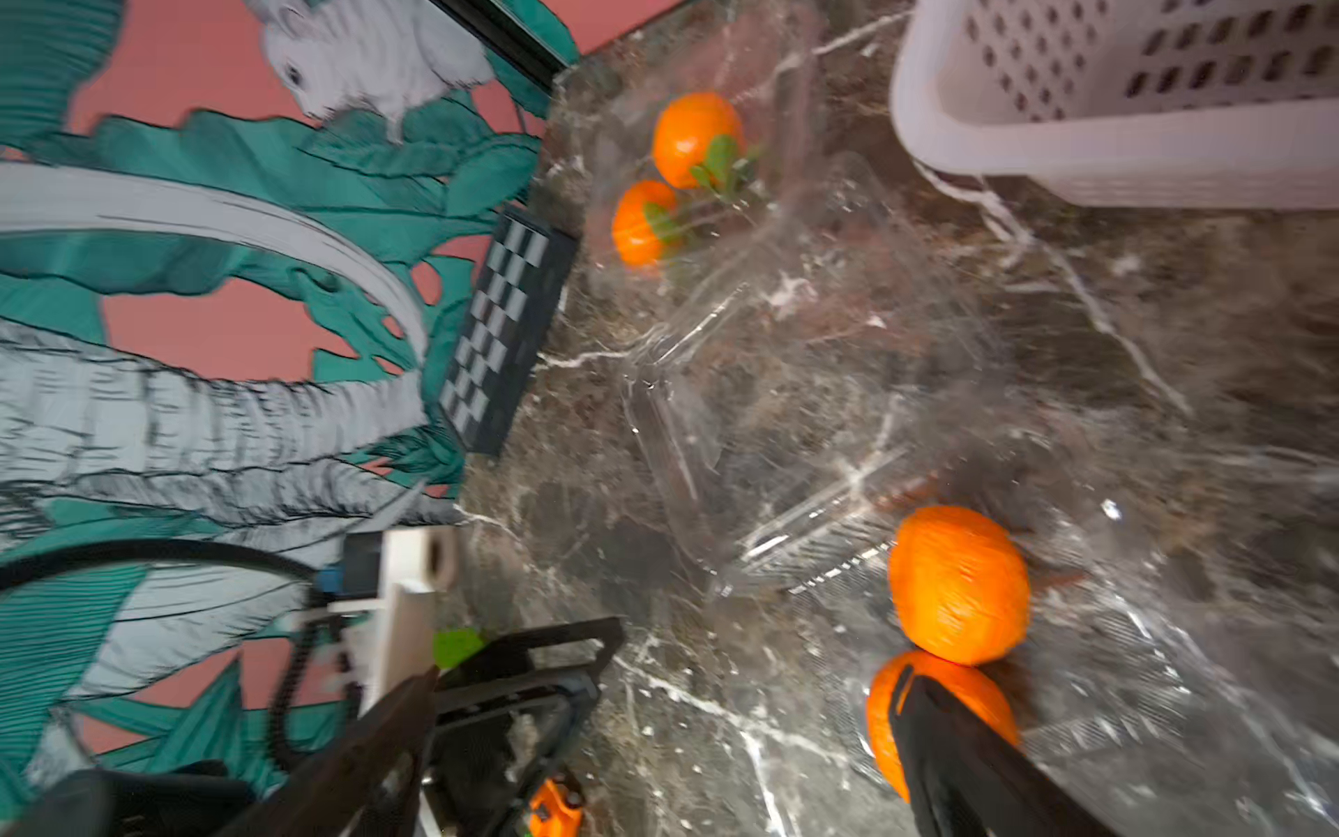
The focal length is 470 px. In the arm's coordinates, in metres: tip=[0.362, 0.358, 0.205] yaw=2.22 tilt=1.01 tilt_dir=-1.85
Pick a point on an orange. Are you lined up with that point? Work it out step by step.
Orange: at (955, 562)
Where the gripper would land if it went straight down: (901, 638)
Offset right in the picture: about 0.025 m
Offset up in the picture: about 0.028 m
Picture right, in the arm's axes = (cos(yaw), sin(yaw)) = (cos(2.22), sin(2.22)) = (-0.605, 0.797)
Picture up, in the arm's axes = (-sin(yaw), cos(yaw)) = (-0.797, -0.605)
Move = offset right * picture right + offset up * picture up = 0.025 * (-0.605, 0.797) + 0.028 * (-0.797, -0.605) = (-0.037, 0.003) m
New position = tip + move = (0.362, 0.358) + (-0.037, 0.003) = (0.325, 0.361) m
Length of the move = sqrt((-0.037)^2 + 0.003^2) = 0.037 m
Lined up (within 0.02 m)? 0.037 >= 0.02, so no
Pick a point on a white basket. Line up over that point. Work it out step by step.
White basket: at (1118, 144)
Where the gripper would land if it went straight down: (901, 638)
Offset right in the picture: about 0.089 m
Offset up in the picture: about 0.124 m
Picture right, in the arm's axes = (cos(yaw), sin(yaw)) = (cos(2.22), sin(2.22)) = (-0.605, 0.797)
Picture up, in the arm's axes = (-sin(yaw), cos(yaw)) = (-0.797, -0.605)
Move = offset right * picture right + offset up * picture up = 0.089 * (-0.605, 0.797) + 0.124 * (-0.797, -0.605) = (-0.153, -0.004) m
New position = tip + move = (0.362, 0.358) + (-0.153, -0.004) = (0.209, 0.354) m
Length of the move = sqrt((-0.153)^2 + (-0.004)^2) = 0.153 m
Lined up before the move (within 0.02 m)? 0.153 >= 0.02, so no
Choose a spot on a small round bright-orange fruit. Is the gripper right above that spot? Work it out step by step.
Small round bright-orange fruit: at (699, 117)
Where the gripper would land if it went straight down: (901, 638)
Offset right in the picture: about -0.077 m
Offset up in the picture: about 0.287 m
Picture right, in the arm's axes = (cos(yaw), sin(yaw)) = (cos(2.22), sin(2.22)) = (-0.605, 0.797)
Picture up, in the arm's axes = (-sin(yaw), cos(yaw)) = (-0.797, -0.605)
Move = offset right * picture right + offset up * picture up = -0.077 * (-0.605, 0.797) + 0.287 * (-0.797, -0.605) = (-0.182, -0.235) m
New position = tip + move = (0.362, 0.358) + (-0.182, -0.235) = (0.180, 0.123) m
Length of the move = sqrt((-0.182)^2 + (-0.235)^2) = 0.297 m
Lined up (within 0.02 m)? 0.297 >= 0.02, so no
